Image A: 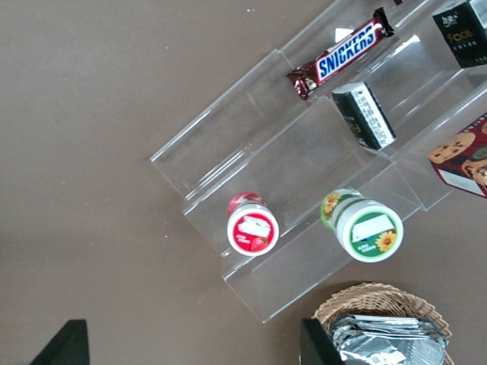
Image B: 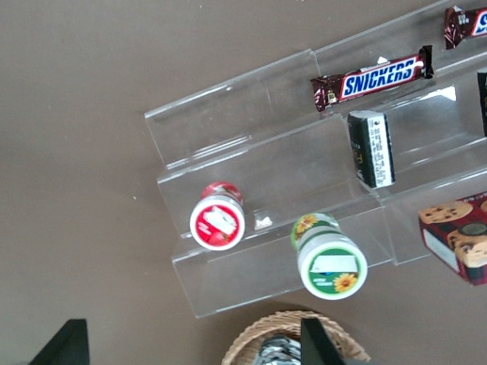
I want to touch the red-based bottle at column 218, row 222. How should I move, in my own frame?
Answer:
right by 0.3 inches, up by 0.1 inches and forward by 8.2 inches
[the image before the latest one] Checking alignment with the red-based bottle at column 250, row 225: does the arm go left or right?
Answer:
right
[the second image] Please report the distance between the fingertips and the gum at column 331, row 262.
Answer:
7.0 inches
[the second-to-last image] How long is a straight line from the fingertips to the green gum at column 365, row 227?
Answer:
8.6 inches
